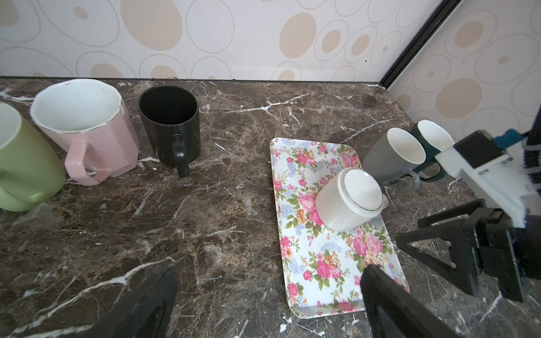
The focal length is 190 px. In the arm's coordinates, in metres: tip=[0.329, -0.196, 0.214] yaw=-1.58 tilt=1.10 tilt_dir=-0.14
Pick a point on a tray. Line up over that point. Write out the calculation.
Tray: at (322, 263)
Where the gripper would land: (228, 300)
Error right in the image ≈ 0.145 m
Error up in the image ≈ 0.047 m
Image right, in the arm's axes = (cos(yaw), sin(yaw)) = (cos(-1.58), sin(-1.58)) = (-0.009, -1.000)
Image up, in the arm's axes = (-sin(yaw), cos(yaw)) = (1.000, -0.009)
Move = error right * image right + error up * image up = 0.145 * (-0.009, -1.000) + 0.047 * (1.000, -0.009) = (0.046, -0.145) m
Target = tip + move = (0.329, -0.196) + (0.046, -0.145) = (0.375, -0.341) m
Distance to move = sqrt(0.046^2 + (-0.145)^2) = 0.152 m
Lined up already (within 0.02 m)? 0.152 >= 0.02, so no
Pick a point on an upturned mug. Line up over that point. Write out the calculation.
Upturned mug: at (349, 198)
Where the gripper would land: (228, 300)
Error right in the image ≈ 0.159 m
Error up in the image ≈ 0.116 m
Image right, in the arm's axes = (cos(yaw), sin(yaw)) = (cos(-1.58), sin(-1.58)) = (-0.009, -1.000)
Image up, in the arm's axes = (-sin(yaw), cos(yaw)) = (1.000, -0.009)
Move = error right * image right + error up * image up = 0.159 * (-0.009, -1.000) + 0.116 * (1.000, -0.009) = (0.115, -0.160) m
Target = tip + move = (0.329, -0.196) + (0.115, -0.160) = (0.444, -0.356) m
Distance to move = sqrt(0.115^2 + (-0.160)^2) = 0.197 m
Lined up already (within 0.02 m)? 0.197 >= 0.02, so no
